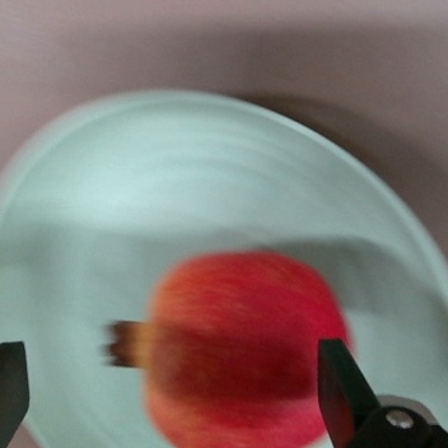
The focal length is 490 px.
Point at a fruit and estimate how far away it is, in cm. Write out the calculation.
Pixel: (241, 373)
Edges: (149, 416), (335, 298)
Apparent size = √((335 − 149)² + (416 − 298)²) = 220 px
Real size ≈ 8.0 cm
Distance = focal length × real size / apparent size = 490 × 8.0 / 220 = 17.8 cm
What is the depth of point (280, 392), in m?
0.164
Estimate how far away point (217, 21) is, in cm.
20.7
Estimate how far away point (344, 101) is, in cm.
19.6
